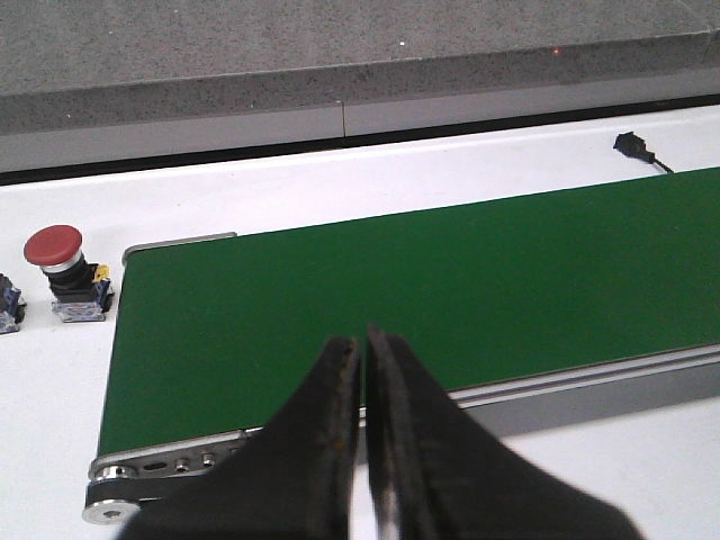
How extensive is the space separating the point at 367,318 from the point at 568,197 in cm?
19.1

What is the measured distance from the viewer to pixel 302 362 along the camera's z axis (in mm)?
327

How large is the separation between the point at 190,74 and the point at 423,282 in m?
0.302

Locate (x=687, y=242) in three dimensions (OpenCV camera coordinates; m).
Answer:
(0.227, -0.002, 0.387)

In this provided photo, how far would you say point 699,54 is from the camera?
0.570m

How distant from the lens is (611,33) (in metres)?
0.551

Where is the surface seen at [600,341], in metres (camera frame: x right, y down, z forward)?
(0.143, 0.058, 0.332)

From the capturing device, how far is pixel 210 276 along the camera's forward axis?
0.376m

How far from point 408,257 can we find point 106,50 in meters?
0.380

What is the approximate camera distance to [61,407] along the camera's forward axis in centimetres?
38.4

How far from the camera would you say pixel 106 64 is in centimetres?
52.3

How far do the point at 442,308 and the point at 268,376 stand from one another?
0.381 ft

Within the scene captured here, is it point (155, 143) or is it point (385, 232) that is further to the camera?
point (155, 143)

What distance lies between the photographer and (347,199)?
1.744ft

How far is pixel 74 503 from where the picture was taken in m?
0.340

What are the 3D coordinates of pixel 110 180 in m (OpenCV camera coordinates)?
(-0.251, -0.065, 0.557)

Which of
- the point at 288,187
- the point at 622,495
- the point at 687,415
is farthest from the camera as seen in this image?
the point at 288,187

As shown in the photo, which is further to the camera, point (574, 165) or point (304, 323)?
point (574, 165)

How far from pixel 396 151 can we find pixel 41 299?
0.356m

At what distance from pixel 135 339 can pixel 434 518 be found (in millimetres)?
318

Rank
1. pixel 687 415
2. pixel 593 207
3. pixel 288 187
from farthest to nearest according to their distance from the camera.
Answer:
pixel 288 187 > pixel 593 207 > pixel 687 415

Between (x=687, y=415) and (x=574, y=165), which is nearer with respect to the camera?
(x=687, y=415)

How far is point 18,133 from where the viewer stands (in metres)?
0.523
